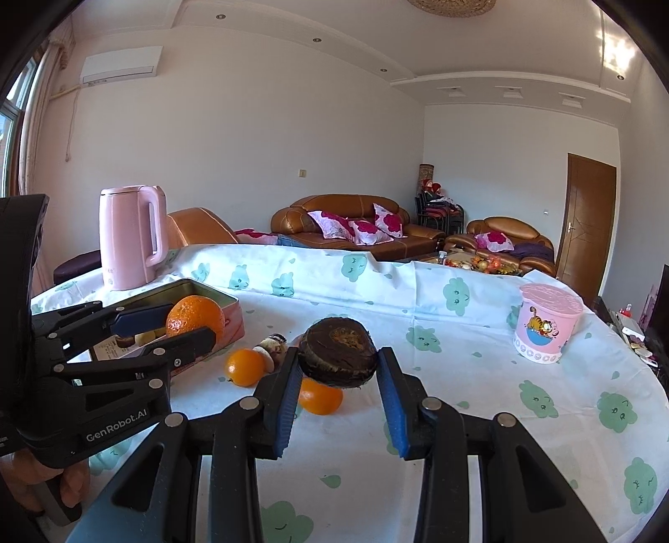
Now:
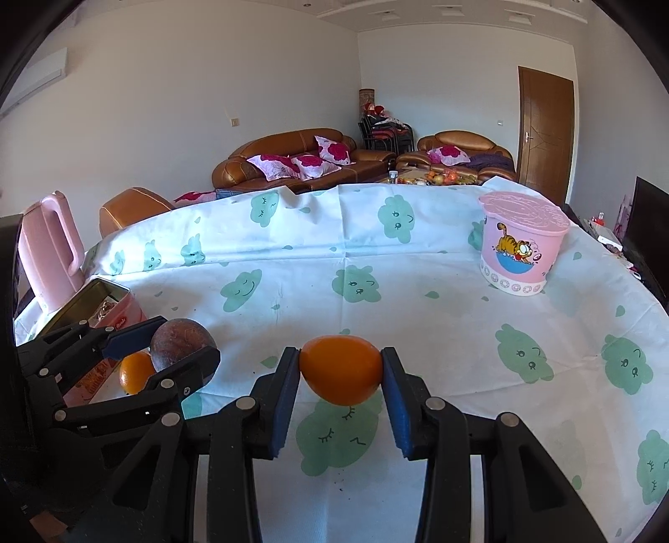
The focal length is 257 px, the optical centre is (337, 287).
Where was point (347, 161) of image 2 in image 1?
[400, 234]
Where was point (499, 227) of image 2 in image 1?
[531, 309]
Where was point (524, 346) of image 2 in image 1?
[539, 395]
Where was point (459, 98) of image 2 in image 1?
[511, 184]
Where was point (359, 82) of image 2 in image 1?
[421, 156]
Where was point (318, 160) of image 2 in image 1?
[373, 227]
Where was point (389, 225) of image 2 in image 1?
[450, 300]
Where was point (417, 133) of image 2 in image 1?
[468, 215]
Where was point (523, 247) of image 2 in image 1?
[546, 325]
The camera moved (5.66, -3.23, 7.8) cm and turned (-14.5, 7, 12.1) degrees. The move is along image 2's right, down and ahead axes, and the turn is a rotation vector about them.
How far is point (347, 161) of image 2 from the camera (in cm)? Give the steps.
In image 1: (400, 234)
Lens distortion: too large to triangulate
Estimated depth ≈ 269.7 cm
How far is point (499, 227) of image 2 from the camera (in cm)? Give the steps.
In image 1: (531, 309)
Lens distortion: too large to triangulate
Estimated depth ≈ 19.9 cm
